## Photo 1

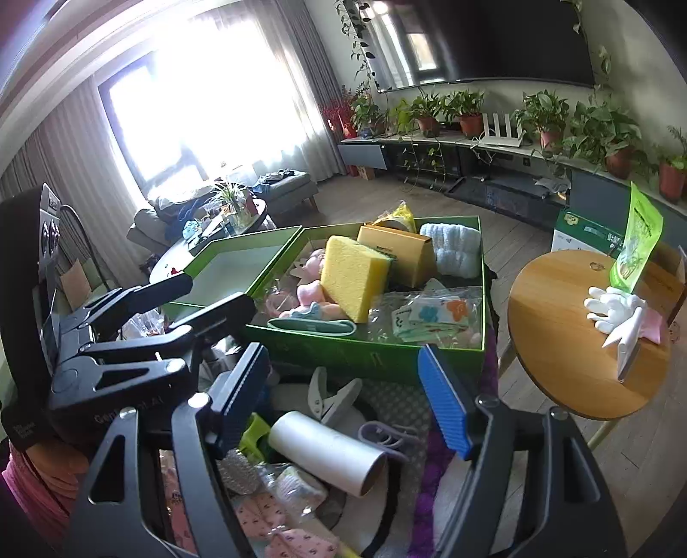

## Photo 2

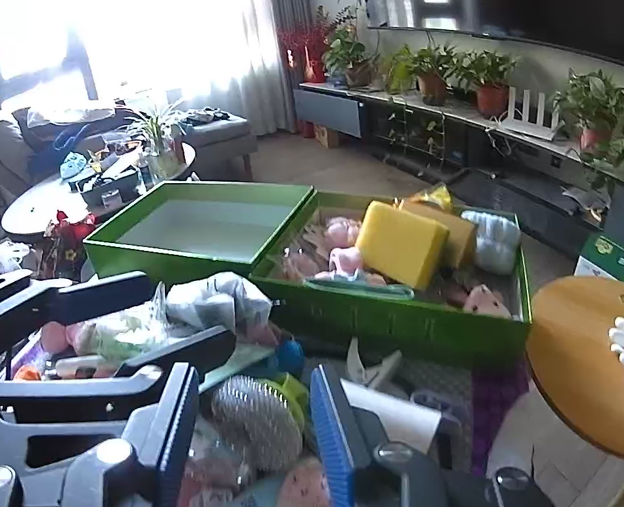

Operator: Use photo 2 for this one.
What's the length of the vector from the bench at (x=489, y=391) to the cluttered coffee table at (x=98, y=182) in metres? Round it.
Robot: Somewhere around 1.1 metres.
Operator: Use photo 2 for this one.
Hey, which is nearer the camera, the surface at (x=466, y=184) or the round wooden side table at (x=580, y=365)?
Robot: Pretty sure it's the round wooden side table at (x=580, y=365).
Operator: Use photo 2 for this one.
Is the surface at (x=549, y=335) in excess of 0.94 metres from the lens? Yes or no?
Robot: No.
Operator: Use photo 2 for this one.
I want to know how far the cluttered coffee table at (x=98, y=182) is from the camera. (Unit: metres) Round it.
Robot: Looks like 1.1 metres.
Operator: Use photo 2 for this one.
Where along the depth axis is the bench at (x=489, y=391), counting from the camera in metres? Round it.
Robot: 0.3 metres or so.
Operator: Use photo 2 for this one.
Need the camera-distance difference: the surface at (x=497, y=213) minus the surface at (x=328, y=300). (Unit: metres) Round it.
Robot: It's 0.1 metres farther away.
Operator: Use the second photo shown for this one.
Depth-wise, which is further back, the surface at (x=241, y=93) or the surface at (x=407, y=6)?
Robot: The surface at (x=241, y=93) is further away.
